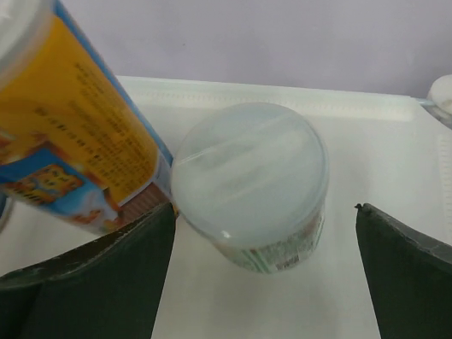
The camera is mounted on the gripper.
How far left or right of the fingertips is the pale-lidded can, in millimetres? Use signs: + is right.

-5

